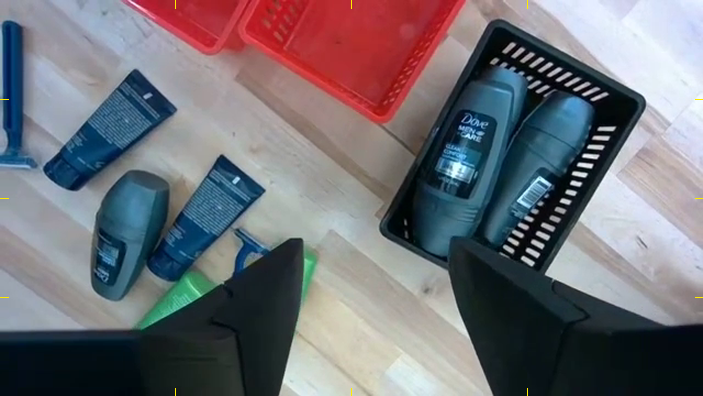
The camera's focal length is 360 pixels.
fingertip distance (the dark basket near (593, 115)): 0.211 m
